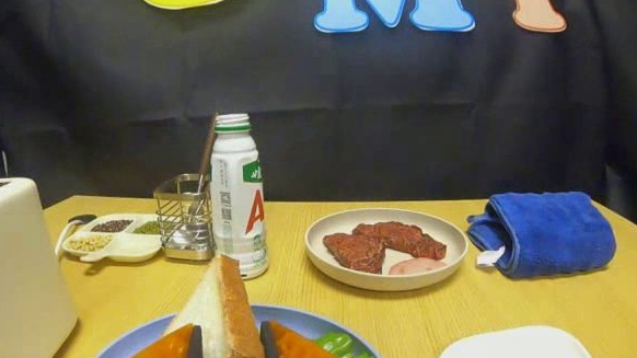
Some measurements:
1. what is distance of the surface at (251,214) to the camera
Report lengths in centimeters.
Somewhere near 37.2 centimeters.
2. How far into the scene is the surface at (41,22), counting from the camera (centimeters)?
Around 56.3 centimeters.
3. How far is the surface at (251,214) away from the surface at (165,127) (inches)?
The distance is about 15.8 inches.
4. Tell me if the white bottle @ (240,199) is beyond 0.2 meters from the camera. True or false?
True.
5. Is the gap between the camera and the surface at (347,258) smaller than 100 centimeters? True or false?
True.
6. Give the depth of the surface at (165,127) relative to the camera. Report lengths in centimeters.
It's roughly 65.7 centimeters from the lens.
